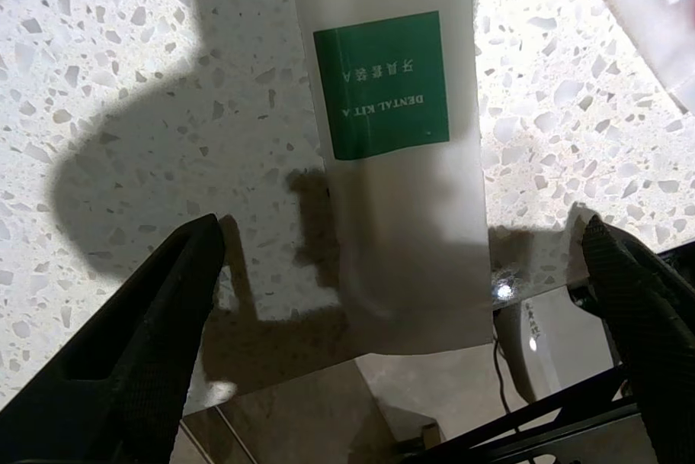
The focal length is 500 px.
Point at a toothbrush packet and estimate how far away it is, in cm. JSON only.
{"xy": [401, 169], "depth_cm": 11.9}
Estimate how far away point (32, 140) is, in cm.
12.6
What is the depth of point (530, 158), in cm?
12.6
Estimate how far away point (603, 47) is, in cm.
11.5
